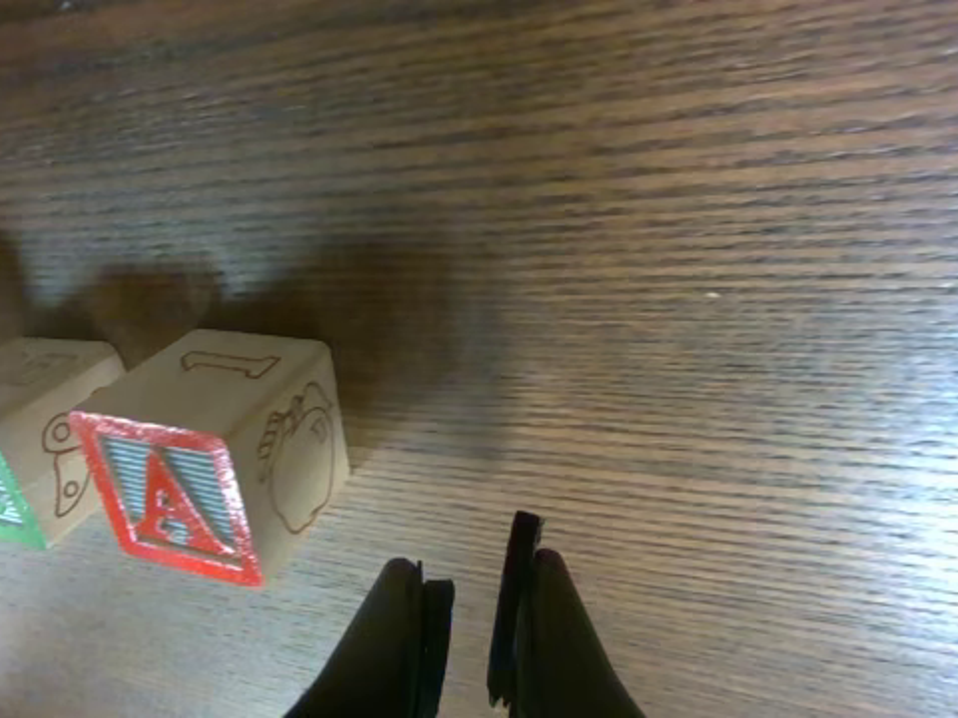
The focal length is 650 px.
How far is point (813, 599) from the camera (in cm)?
10.2
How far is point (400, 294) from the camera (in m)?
0.104
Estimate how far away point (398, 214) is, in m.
0.097
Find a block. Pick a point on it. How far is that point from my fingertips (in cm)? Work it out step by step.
Where the fingertips would meet: pixel (429, 595), depth ≈ 9.5 cm
Block: pixel (212, 429), depth ≈ 9.1 cm
Ahead = object depth − fingertip depth = 9.1 − 9.5 = -0.4 cm
Right of the fingertips ≈ -3.1 cm
Down from the fingertips ≈ -2.5 cm
Total distance = √(ahead² + right² + down²) = √((-0.4)² + (-3.1)² + (-2.5)²) = 4.0 cm
